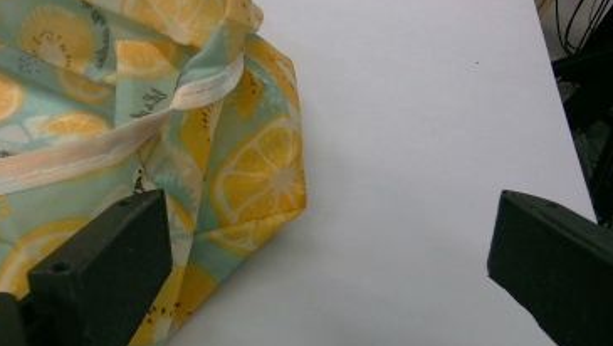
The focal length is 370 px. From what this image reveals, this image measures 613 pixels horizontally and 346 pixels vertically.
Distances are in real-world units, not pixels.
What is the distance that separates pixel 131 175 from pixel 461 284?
142mm

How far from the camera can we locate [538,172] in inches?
8.15

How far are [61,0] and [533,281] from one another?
0.21 meters

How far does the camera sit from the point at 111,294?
6.3cm

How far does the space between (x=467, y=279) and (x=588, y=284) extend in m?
0.10

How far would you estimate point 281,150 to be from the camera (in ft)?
0.45

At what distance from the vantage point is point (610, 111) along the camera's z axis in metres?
1.10

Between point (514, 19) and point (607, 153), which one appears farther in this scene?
point (607, 153)

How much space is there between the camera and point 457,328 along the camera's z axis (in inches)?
5.95

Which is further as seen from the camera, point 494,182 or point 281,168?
point 494,182

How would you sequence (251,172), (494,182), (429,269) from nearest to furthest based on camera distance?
(251,172)
(429,269)
(494,182)

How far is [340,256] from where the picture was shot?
16.2cm

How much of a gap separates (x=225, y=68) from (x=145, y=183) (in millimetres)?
43

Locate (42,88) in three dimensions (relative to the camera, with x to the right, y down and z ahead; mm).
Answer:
(-140, -45, 189)

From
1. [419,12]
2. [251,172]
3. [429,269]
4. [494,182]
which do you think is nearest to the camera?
[251,172]

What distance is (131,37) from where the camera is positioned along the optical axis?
0.504 ft

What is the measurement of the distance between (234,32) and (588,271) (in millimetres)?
110

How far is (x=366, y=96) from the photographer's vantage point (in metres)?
0.22

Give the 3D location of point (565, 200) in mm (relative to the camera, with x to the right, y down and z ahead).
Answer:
(139, 15, 199)

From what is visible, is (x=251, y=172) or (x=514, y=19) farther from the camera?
(x=514, y=19)

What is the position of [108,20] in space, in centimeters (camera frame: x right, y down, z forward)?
(-8.7, -6.6, 15.8)

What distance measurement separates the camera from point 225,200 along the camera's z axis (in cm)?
13.1
